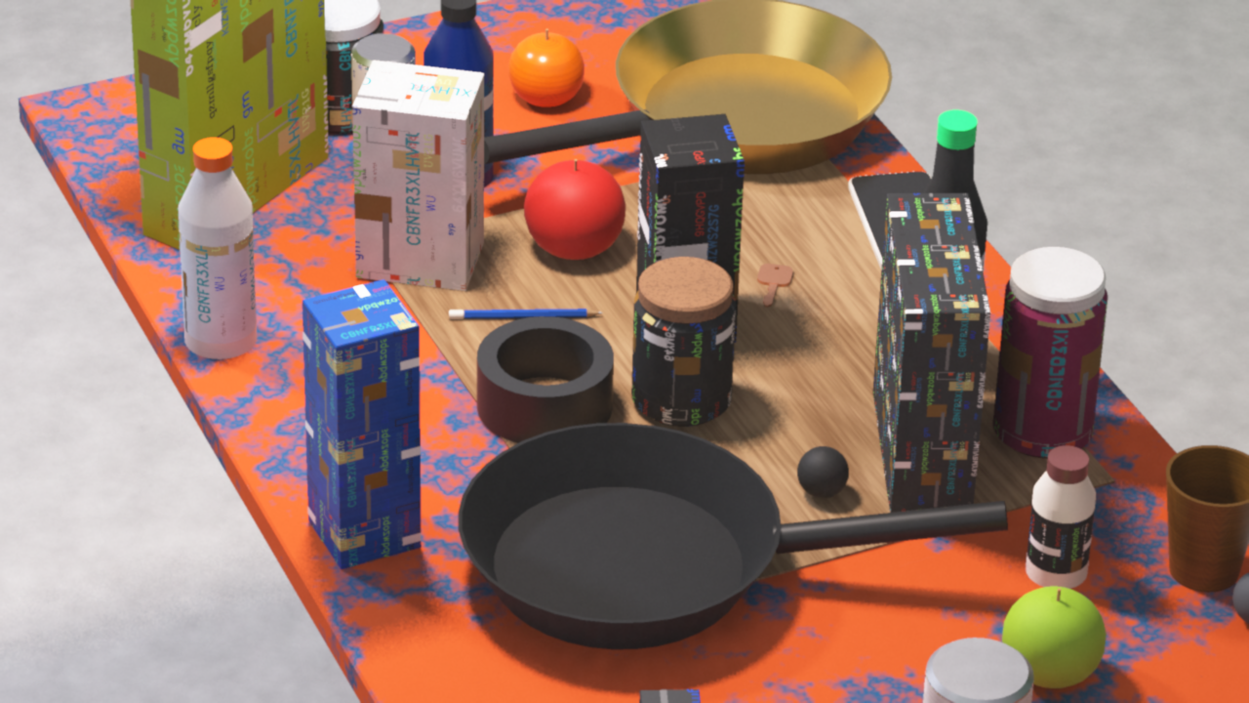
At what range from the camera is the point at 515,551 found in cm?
311.3

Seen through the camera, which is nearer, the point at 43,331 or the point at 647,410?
the point at 647,410

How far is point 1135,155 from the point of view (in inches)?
204.94

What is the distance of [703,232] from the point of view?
3.273m

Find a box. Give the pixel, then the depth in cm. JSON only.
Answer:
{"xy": [362, 423], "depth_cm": 303.0}

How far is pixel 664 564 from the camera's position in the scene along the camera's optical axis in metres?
3.104

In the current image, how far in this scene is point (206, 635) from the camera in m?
4.409

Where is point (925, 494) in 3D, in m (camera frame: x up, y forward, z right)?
(-0.108, 3.152, 0.228)

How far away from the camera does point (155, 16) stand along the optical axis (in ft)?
10.863

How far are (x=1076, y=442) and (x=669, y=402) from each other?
1.040 ft

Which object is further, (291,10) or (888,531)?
(291,10)

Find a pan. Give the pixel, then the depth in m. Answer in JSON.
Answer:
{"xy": [648, 532], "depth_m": 3.135}

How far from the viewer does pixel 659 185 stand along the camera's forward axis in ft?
10.625

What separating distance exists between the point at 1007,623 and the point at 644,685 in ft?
0.871

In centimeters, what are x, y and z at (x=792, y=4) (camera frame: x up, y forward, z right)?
(30.8, 368.5, 14.9)

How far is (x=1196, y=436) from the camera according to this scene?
15.524 ft

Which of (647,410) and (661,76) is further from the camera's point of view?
(661,76)

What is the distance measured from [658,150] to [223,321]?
14.61 inches

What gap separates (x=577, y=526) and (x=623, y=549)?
0.043 m
